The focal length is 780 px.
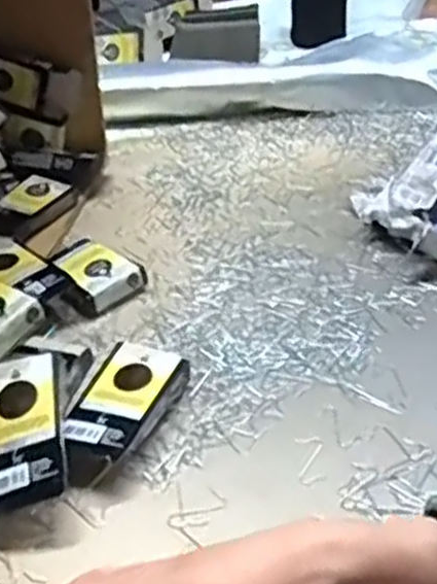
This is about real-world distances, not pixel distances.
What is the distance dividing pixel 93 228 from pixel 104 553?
352mm

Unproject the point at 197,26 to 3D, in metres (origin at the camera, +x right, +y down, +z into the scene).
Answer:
(-0.029, -0.362, 1.036)

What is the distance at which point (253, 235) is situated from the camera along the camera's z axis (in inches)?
27.65

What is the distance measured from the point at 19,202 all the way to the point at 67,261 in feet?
0.379

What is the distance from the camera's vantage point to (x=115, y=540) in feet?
1.513

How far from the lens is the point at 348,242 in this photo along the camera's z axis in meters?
0.676

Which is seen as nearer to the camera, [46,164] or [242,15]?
[46,164]

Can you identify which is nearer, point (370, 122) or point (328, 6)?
point (370, 122)

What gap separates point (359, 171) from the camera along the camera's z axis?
78.9 cm

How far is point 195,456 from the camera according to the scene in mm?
506

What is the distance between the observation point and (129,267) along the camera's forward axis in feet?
2.087

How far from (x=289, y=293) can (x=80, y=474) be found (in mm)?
224

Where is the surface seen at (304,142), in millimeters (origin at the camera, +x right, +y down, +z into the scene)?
(96, -166, 851)

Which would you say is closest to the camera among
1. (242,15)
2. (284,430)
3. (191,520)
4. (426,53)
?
(191,520)

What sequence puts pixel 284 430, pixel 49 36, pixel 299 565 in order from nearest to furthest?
pixel 299 565 < pixel 284 430 < pixel 49 36

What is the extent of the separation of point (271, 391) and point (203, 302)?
11.6 cm

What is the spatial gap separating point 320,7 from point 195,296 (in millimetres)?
645

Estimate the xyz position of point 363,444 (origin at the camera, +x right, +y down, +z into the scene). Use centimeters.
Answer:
(9.1, 9.5, 50.0)

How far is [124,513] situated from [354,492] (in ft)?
0.444

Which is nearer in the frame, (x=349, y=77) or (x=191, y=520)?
(x=191, y=520)

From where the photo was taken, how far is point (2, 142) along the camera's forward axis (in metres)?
0.801

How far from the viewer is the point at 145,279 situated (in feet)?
2.122

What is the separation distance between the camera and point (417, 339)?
578 mm
